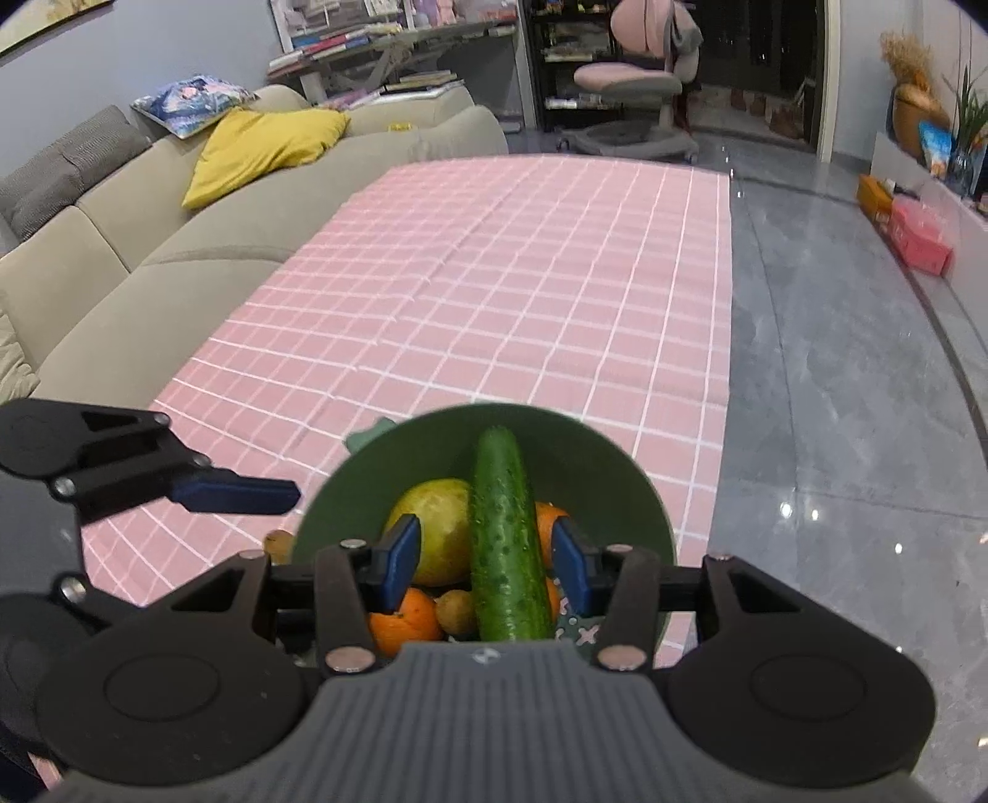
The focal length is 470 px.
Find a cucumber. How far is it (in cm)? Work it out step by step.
Location: (507, 544)
Edge pixels: (470, 540), (537, 530)
Size in the image = √((537 − 470)² + (540 − 530)²) = 68 px
Actual size ≈ 3.4 cm
Distance from the camera = focal length × actual size ÷ size in the image = 470 × 3.4 ÷ 68 = 23.5 cm
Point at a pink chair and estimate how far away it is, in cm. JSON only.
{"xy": [643, 75], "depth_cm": 145.0}
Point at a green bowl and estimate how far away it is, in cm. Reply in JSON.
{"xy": [587, 451], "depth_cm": 25.5}
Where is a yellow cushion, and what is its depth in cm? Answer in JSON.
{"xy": [266, 149], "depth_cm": 103.9}
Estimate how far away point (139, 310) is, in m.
0.68
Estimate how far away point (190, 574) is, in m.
0.32
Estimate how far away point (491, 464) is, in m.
0.25
